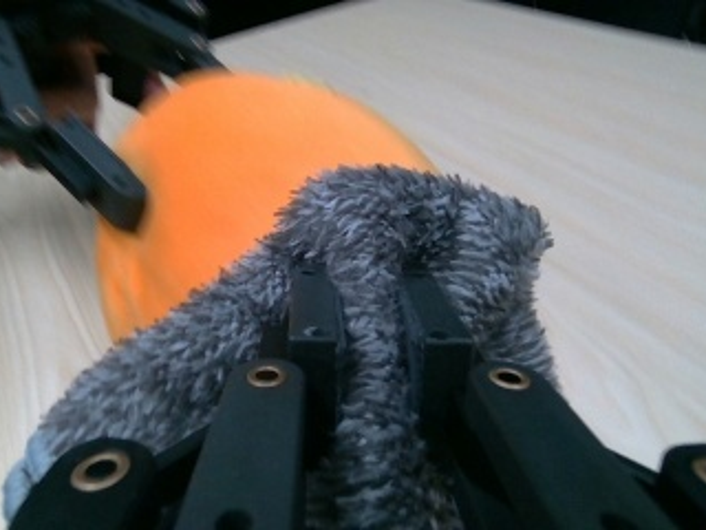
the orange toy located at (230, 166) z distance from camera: 11.3 centimeters.
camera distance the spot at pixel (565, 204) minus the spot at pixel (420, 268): 18.6 centimeters.
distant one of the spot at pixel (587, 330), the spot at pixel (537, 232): The spot at pixel (587, 330).
